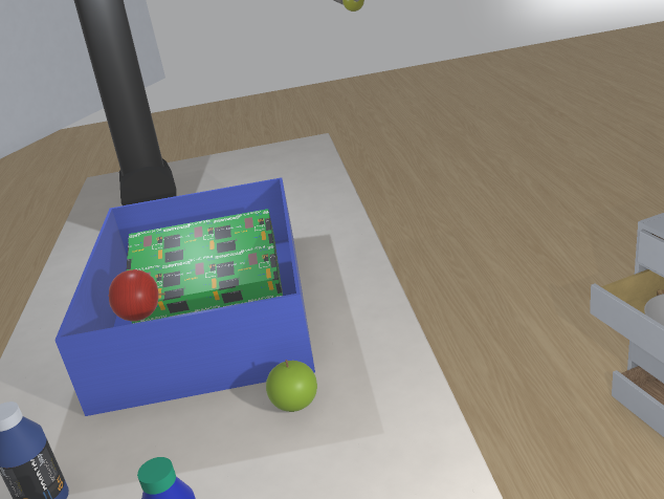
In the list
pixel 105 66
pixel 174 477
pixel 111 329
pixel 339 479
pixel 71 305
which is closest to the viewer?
pixel 174 477

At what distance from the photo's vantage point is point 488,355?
2.092 meters

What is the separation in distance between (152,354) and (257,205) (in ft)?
1.378

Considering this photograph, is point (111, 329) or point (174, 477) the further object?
point (111, 329)

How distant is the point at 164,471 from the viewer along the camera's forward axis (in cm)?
58.8

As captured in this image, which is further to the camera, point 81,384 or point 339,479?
point 81,384

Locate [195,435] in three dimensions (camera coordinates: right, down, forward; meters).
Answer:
(-0.163, 0.222, 0.823)

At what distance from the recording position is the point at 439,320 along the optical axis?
2292 millimetres

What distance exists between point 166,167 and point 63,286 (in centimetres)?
28.4

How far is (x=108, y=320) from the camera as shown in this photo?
1.043 m

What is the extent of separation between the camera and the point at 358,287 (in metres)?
1.069

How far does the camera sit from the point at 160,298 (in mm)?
1002

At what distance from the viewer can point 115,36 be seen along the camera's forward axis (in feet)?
3.732

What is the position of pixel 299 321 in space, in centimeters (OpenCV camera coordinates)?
(-4.1, 8.9, 85.9)

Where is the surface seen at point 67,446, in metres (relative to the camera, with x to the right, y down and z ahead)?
(-0.322, 0.239, 0.839)

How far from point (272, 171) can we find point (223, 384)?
2.513 ft

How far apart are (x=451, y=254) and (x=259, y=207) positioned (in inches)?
62.06

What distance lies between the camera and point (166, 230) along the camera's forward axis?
1.103 meters

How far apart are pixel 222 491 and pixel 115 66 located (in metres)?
0.743

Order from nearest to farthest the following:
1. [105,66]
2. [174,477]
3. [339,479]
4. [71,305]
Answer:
[174,477], [339,479], [71,305], [105,66]

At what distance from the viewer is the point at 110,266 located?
110.7 cm

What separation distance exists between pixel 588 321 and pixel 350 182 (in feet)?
3.672
